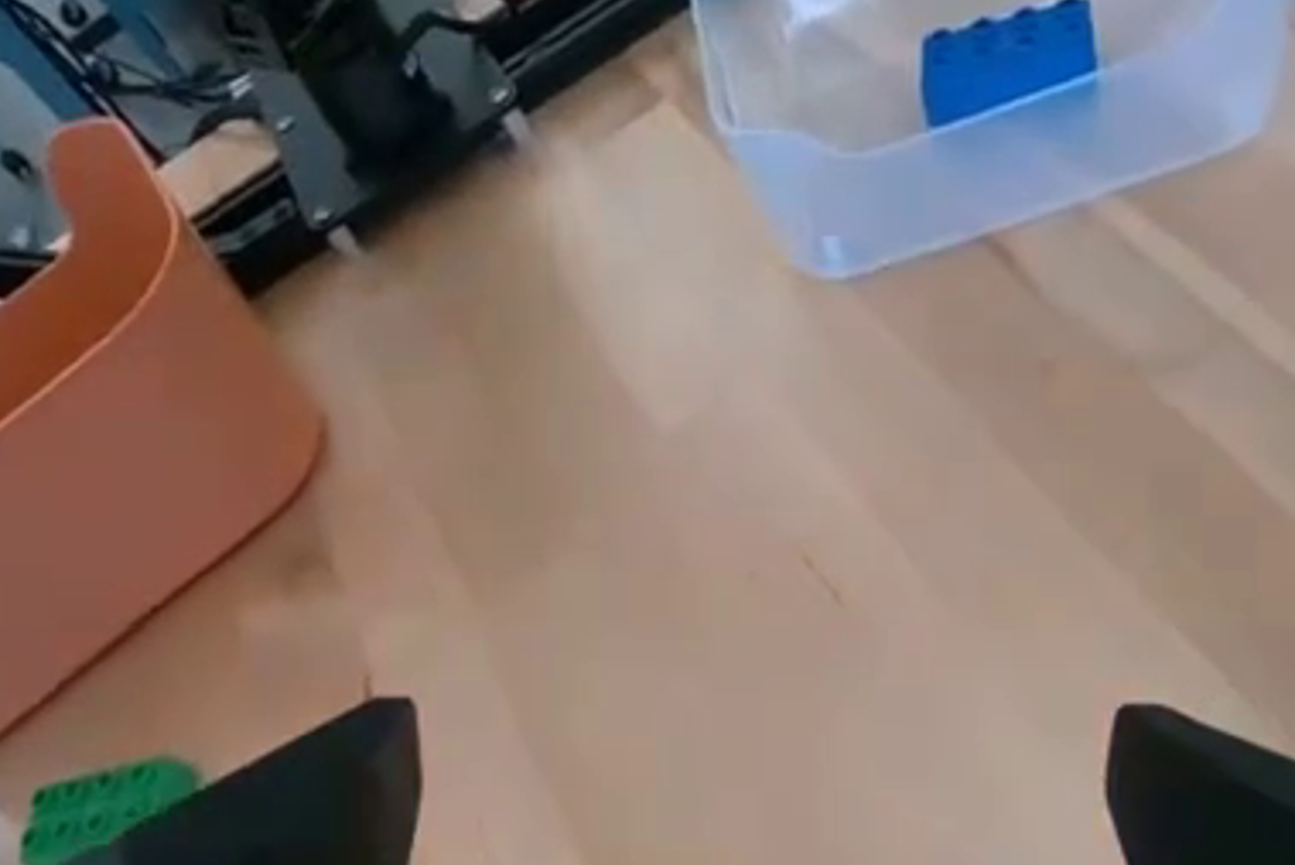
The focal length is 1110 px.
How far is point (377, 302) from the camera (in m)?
0.531
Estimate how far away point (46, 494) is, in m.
0.400
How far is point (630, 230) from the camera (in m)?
0.489
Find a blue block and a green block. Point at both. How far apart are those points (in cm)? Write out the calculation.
Blue block: pixel (992, 59), depth ≈ 42.2 cm
Green block: pixel (90, 808), depth ≈ 40.8 cm
Gap in the image plane ≈ 44.2 cm
Depth gap = 42.2 - 40.8 = 1.4 cm
Distance = sqrt(gap in the image plane^2 + depth gap^2) = sqrt(44.2^2 + 1.4^2) = 44.2 cm
